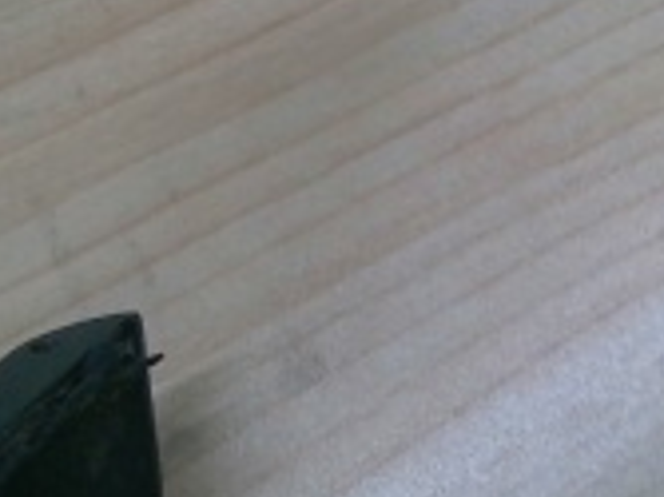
3D dist the point at [1, 371] to the point at [598, 324] (mm) ... 66
depth of the point at [29, 419] (mm) ... 70
camera-nearest of the point at [491, 49] and the point at [634, 292] ... point at [634, 292]
measured depth of the point at [598, 324] (mm) ... 103
depth reading for the point at [1, 371] (mm) ... 76
the point at [45, 300] depth value (mm) ... 115
range to the point at [491, 347] (mm) ... 103
